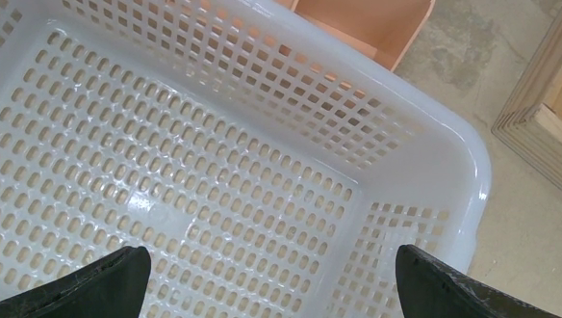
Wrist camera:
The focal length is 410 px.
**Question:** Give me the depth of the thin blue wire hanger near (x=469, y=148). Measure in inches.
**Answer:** No thin blue wire hanger visible

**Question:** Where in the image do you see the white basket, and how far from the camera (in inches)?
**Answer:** (x=455, y=143), 10 in

